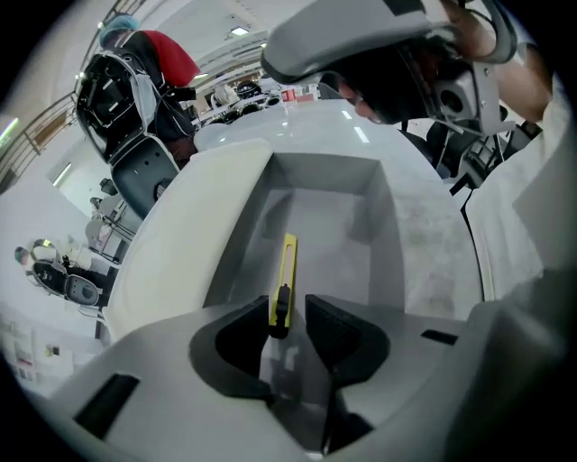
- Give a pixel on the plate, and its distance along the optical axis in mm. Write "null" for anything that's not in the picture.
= null
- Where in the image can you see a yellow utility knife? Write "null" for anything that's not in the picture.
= (288, 270)
